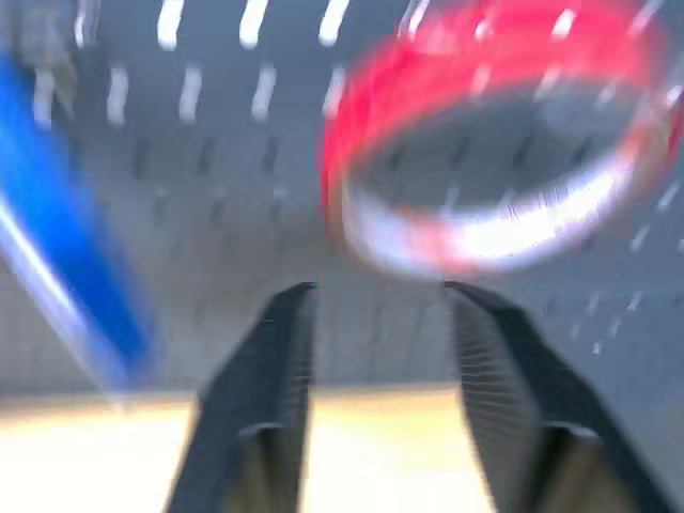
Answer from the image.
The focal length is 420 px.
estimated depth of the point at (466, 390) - 85 millimeters.
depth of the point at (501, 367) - 70 millimeters.
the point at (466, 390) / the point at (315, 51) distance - 107 millimeters.
